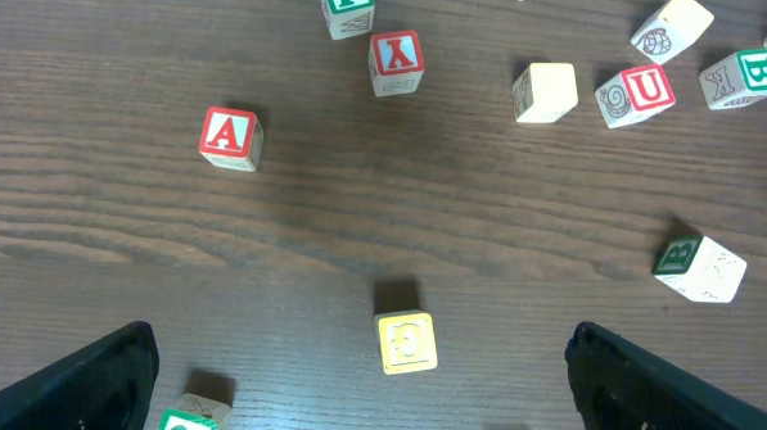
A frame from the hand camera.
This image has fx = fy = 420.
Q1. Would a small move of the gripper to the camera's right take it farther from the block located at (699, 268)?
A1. no

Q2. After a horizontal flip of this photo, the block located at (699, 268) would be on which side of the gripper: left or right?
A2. left

